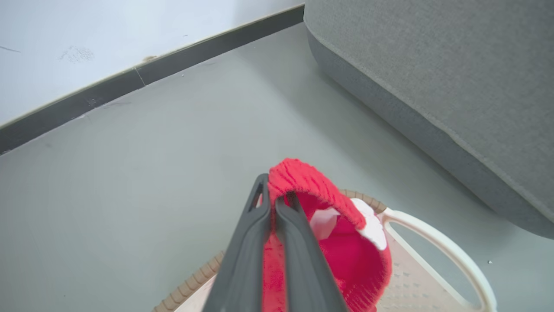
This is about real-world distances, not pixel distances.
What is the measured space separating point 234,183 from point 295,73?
1.120 feet

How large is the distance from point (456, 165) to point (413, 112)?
11.2cm

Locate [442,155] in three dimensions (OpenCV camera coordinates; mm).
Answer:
(274, -17, 338)

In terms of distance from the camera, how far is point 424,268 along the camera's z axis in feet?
0.64

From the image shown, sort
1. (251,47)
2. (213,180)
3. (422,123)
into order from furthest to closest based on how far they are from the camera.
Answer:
(251,47) → (213,180) → (422,123)

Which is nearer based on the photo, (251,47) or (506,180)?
(506,180)

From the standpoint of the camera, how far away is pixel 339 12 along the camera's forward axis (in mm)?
336

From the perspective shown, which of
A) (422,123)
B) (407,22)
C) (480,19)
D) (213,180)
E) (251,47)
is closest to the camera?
(480,19)

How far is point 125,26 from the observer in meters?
0.40

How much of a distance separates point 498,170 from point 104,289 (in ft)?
1.99

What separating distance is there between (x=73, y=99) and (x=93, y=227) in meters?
0.29

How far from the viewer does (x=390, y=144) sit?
1.518 ft

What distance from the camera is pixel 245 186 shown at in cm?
40.7

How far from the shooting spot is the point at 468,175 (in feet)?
1.04

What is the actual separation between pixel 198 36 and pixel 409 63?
0.47m

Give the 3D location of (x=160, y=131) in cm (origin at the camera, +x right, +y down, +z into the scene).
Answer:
(-25.3, -7.3, 45.2)

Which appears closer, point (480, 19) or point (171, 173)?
point (480, 19)

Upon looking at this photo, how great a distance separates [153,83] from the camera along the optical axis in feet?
1.69

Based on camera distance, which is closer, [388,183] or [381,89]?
[381,89]

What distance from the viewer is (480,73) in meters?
0.23

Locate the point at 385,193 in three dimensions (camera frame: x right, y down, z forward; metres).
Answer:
(0.217, 0.055, 0.417)

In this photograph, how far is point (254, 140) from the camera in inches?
17.89

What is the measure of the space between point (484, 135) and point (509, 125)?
0.03 meters
